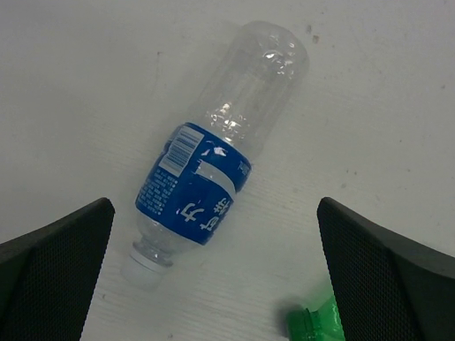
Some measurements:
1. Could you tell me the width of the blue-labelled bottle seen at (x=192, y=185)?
Close to 0.060 metres.
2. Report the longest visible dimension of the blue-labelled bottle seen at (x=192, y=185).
I'd say 0.224 metres.
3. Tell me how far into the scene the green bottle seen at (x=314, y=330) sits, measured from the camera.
Depth: 0.263 metres.
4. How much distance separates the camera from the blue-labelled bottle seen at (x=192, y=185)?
0.225 metres or so.
